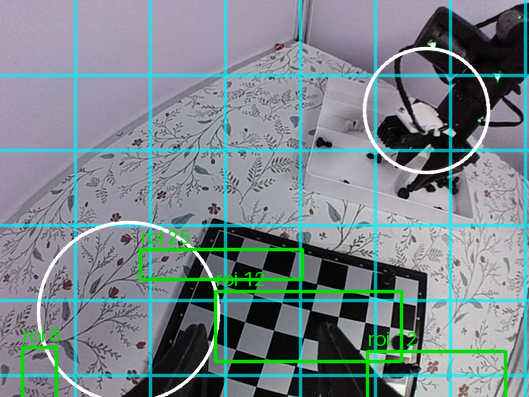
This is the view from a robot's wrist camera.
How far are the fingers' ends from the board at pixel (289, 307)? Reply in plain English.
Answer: The board at pixel (289, 307) sits 207 millimeters from the gripper's fingertips.
